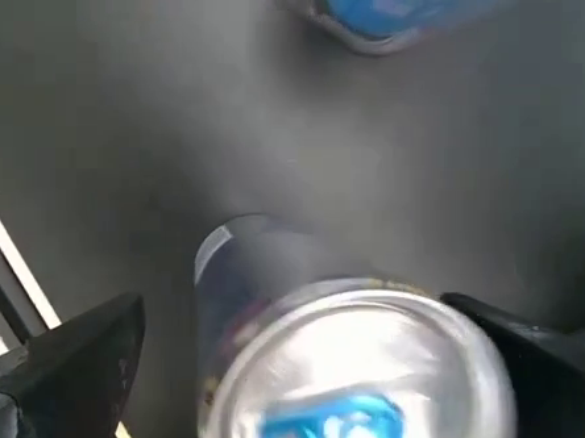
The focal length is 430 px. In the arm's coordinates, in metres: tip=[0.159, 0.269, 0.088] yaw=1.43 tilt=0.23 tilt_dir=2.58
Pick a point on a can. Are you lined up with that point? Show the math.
Can: pixel (355, 376)
Where the gripper would land: (293, 311)
Error right in the picture ≈ 0.005 m
Error up in the picture ≈ -0.001 m
Picture right, in the arm's axes = (cos(yaw), sin(yaw)) = (cos(1.43), sin(1.43)) = (0.140, 0.990)
Picture up, in the arm's axes = (-sin(yaw), cos(yaw)) = (-0.990, 0.140)
Move = error right * picture right + error up * picture up = 0.005 * (0.140, 0.990) + (-0.001) * (-0.990, 0.140) = (0.002, 0.005) m
Target = tip + move = (0.159, 0.269) + (0.002, 0.005) = (0.161, 0.274) m
Distance to move = sqrt(0.002^2 + 0.005^2) = 0.005 m
Lined up (within 0.02 m)? 0.005 < 0.02, so yes
